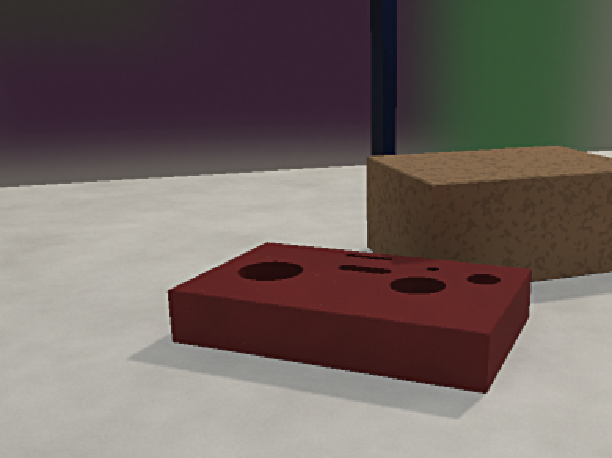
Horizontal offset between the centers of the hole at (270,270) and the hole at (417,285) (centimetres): 6.9 cm
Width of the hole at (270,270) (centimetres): 3.0 cm
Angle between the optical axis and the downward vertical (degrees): 76°
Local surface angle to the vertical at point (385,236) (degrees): 0°
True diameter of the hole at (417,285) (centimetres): 2.4 cm
